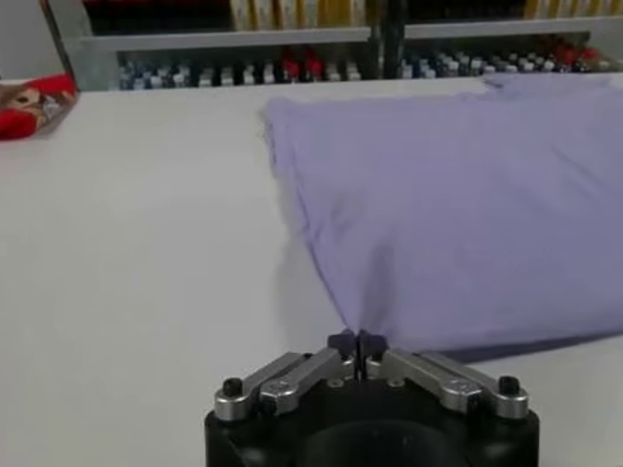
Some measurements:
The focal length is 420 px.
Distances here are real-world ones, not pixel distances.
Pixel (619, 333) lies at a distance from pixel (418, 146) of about 27 centimeters.
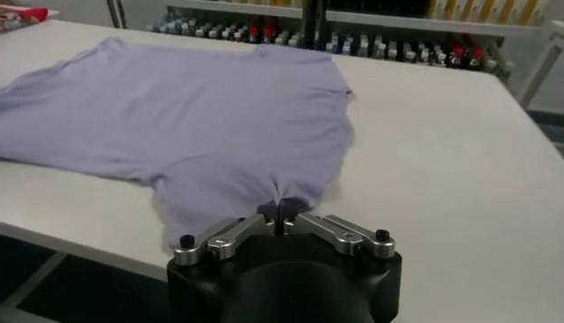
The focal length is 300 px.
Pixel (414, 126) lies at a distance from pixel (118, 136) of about 43 centimeters.
